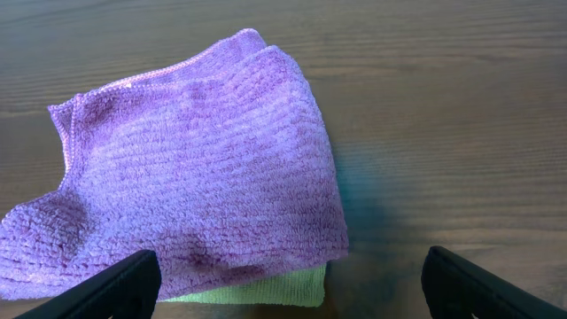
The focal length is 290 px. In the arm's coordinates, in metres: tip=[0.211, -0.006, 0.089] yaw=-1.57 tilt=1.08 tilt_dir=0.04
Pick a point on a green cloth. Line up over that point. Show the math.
Green cloth: pixel (294, 288)
Going straight down, the gripper lands at: (294, 302)
Error right in the image ≈ 0.001 m
Error up in the image ≈ 0.006 m
Image right, in the arm's axes = (cos(yaw), sin(yaw)) = (cos(-1.57), sin(-1.57)) = (0.001, -1.000)
Image up, in the arm's axes = (-sin(yaw), cos(yaw)) = (1.000, 0.001)
Move = error right × image right + error up × image up = 0.001 × (0.001, -1.000) + 0.006 × (1.000, 0.001) = (0.006, -0.001) m
Target = tip + move = (0.211, -0.006) + (0.006, -0.001) = (0.217, -0.007) m
Distance to move = √(0.006² + (-0.001)²) = 0.006 m
Lined up before moving (within 0.02 m)? 0.006 < 0.02, so yes
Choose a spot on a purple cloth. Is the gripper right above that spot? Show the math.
Purple cloth: pixel (199, 182)
Going straight down, the gripper lands at: (294, 302)
Error right in the image ≈ -0.050 m
Error up in the image ≈ 0.055 m
Image right, in the arm's axes = (cos(yaw), sin(yaw)) = (cos(-1.57), sin(-1.57)) = (0.001, -1.000)
Image up, in the arm's axes = (-sin(yaw), cos(yaw)) = (1.000, 0.001)
Move = error right × image right + error up × image up = -0.050 × (0.001, -1.000) + 0.055 × (1.000, 0.001) = (0.055, 0.050) m
Target = tip + move = (0.211, -0.006) + (0.055, 0.050) = (0.266, 0.044) m
Distance to move = √(0.055² + 0.050²) = 0.074 m
Lined up (within 0.02 m)? 0.074 ≥ 0.02, so no
